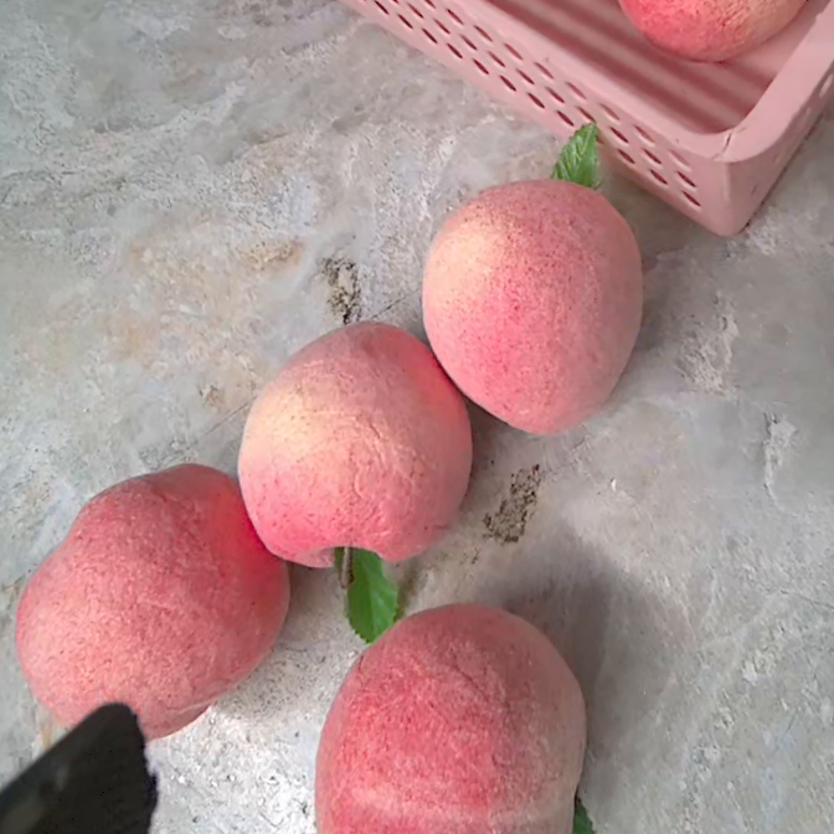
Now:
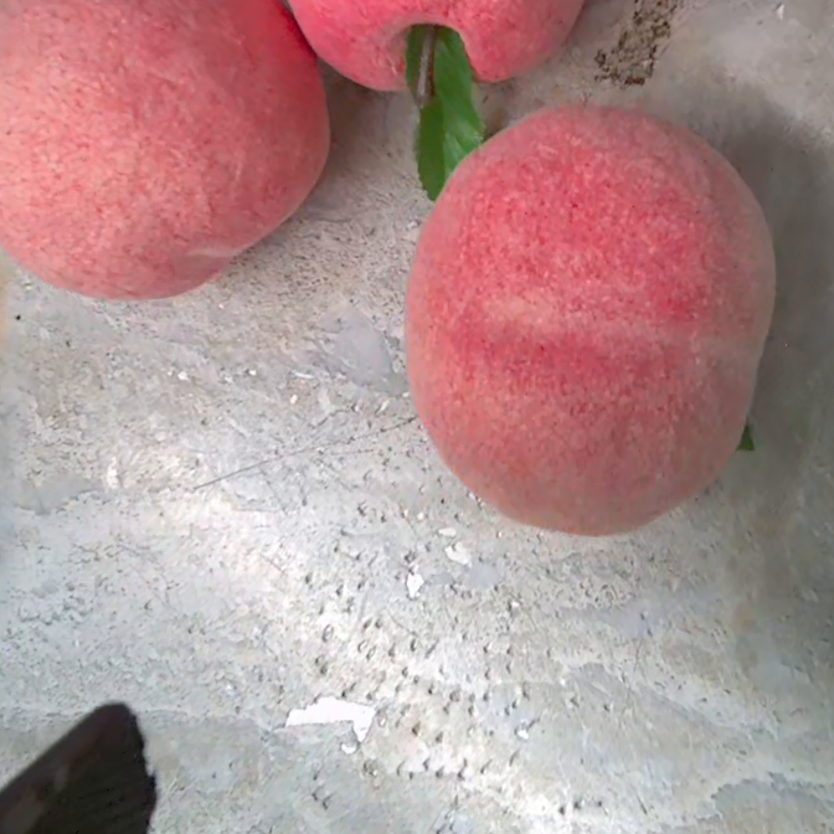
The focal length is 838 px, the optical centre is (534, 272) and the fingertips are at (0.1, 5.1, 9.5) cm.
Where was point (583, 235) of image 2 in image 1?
[413, 744]
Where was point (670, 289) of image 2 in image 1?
[470, 784]
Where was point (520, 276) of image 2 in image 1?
[374, 773]
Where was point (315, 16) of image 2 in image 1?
[269, 540]
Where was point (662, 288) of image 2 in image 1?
[464, 783]
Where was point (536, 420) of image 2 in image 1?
out of view
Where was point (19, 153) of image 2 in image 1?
[67, 665]
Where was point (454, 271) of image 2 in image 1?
[337, 762]
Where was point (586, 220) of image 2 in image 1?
[416, 733]
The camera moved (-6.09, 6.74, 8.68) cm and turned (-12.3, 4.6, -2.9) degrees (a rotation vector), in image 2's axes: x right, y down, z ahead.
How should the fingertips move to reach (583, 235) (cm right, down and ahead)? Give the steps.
In image 1: (413, 744)
Lens distortion: small, but non-square pixels can throw off triangulation
Depth ~ 14.1 cm
Right of the camera = (x - centre x) * depth / focal length = (583 - 534) * 14.1 / 838 = 0.8 cm
Down from the camera = (y - centre y) * depth / focal length = (235 - 272) * 14.1 / 838 = -0.6 cm
From the fingertips = (right, down, depth) - fingertips = (0.8, -0.6, 14.1) - (0.1, 5.1, 9.5) = (0.7, -5.7, 4.6) cm
Is that point where the fingertips would close? no
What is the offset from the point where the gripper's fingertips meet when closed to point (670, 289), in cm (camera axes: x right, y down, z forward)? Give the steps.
In image 1: (470, 784)
Lens distortion: small
Without the rotation = (470, 784) rotated by (12.3, -4.6, 2.9) degrees = (392, 561)
Shift in x = 392 - 670 = -278 px
Pixels from centre = 392 - 534 = -142 px
Depth = (focal length * move right - pixels from centre * move ahead) / shift = (838 * (-6.09) - (-142) * 8.68) / (-278) = (-5103.42 - (-1232.56)) / (-278) = -3870.86 / (-278) = 13.9 cm
Right of the camera = (x - centre x) * depth / focal length = (670 - 534) * 13.9 / 838 = 2.3 cm
Down from the camera = (y - centre y) * depth / focal length = (289 - 272) * 13.9 / 838 = 0.3 cm
From the fingertips = (right, down, depth) - fingertips = (2.3, 0.3, 13.9) - (0.1, 5.1, 9.5) = (2.2, -4.8, 4.4) cm
Is that point where the fingertips would close? no
